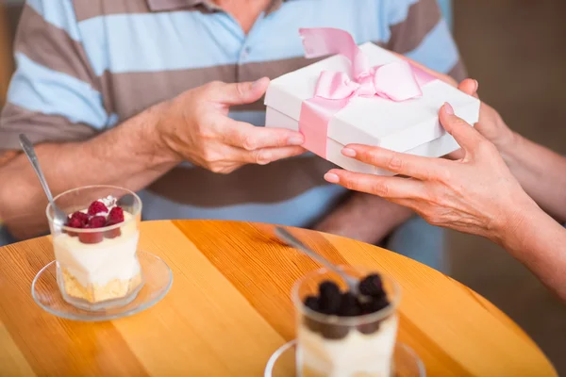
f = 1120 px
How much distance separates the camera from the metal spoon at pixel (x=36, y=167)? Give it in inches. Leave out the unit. 41.0
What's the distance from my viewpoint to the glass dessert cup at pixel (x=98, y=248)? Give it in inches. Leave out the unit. 37.6
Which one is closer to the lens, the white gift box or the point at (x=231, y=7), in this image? white gift box
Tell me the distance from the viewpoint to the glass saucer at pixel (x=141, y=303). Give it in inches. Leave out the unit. 38.7
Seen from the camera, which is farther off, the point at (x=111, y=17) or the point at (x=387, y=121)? point at (x=111, y=17)
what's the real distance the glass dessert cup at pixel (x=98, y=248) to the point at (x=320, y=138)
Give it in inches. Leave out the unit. 9.9
